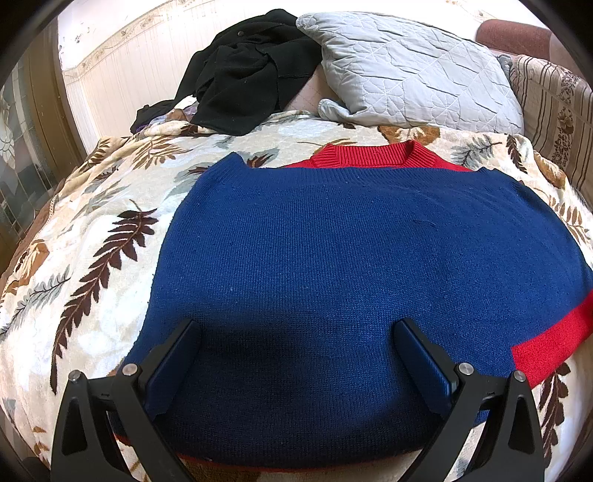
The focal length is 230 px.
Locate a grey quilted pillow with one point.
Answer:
[411, 71]

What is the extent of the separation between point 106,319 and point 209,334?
0.109 metres

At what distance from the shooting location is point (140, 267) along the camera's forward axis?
165 mm

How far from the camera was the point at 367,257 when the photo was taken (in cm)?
12.2

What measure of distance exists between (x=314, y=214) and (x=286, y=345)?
8.6 cm

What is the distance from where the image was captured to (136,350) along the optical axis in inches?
3.68

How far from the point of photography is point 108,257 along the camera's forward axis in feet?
0.549

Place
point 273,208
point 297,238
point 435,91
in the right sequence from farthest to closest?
1. point 435,91
2. point 273,208
3. point 297,238

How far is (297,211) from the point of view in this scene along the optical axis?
153 mm

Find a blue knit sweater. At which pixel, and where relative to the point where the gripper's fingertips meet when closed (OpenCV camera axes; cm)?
(334, 267), offset (2.1, -2.8, -1.0)

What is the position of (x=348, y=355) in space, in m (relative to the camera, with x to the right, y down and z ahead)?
(0.024, 0.045, 0.093)

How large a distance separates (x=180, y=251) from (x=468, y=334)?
0.171m

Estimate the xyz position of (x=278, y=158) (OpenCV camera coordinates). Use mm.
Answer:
(-23, -131, 290)

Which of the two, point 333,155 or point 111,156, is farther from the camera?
point 111,156

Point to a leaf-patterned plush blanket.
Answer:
(93, 237)

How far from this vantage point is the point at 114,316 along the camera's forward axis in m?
0.131

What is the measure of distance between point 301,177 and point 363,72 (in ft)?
0.994

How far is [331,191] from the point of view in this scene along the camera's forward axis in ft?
0.551

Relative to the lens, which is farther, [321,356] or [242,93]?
[242,93]

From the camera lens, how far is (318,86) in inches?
16.78
